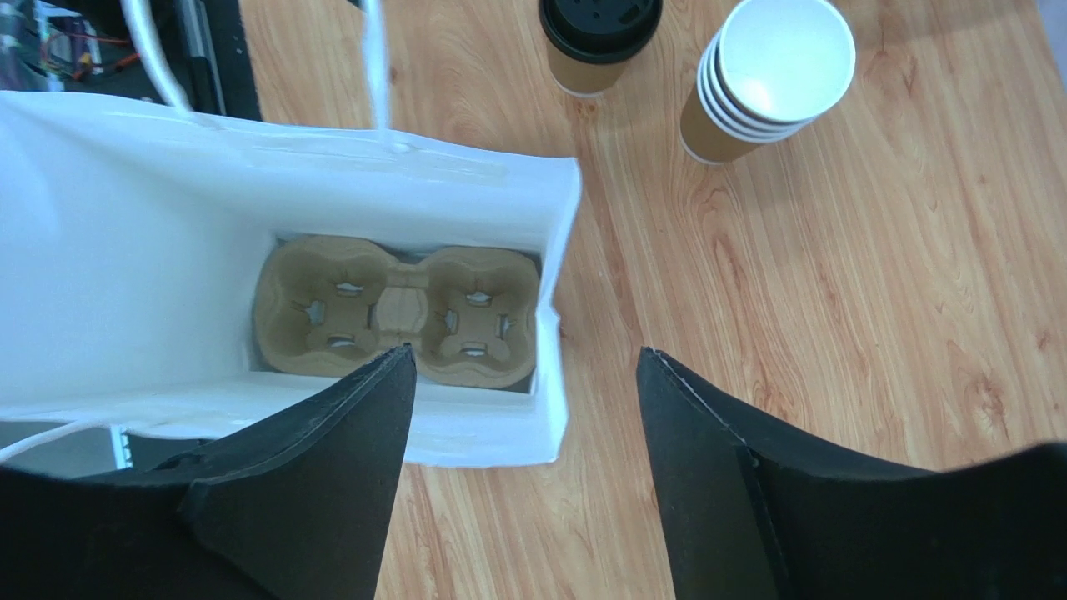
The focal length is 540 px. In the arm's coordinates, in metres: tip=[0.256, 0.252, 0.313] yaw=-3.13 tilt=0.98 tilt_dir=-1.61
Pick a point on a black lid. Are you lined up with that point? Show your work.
Black lid: at (598, 30)
Where the gripper would land if lowered vertically: (503, 353)
Error right in the picture ≈ 0.064 m
Error up in the picture ≈ 0.220 m
Picture right, in the arm's axes = (cos(yaw), sin(yaw)) = (cos(-3.13), sin(-3.13)) = (-1.000, -0.012)
Picture up, in the arm's axes = (-sin(yaw), cos(yaw)) = (0.012, -1.000)
Move = error right * picture right + error up * picture up = 0.064 * (-1.000, -0.012) + 0.220 * (0.012, -1.000) = (-0.061, -0.221) m
Target = tip + move = (0.256, 0.252) + (-0.061, -0.221) = (0.195, 0.031) m
Length of the move = sqrt((-0.061)^2 + (-0.221)^2) = 0.229 m
Lined up (within 0.02 m)? 0.229 >= 0.02, so no
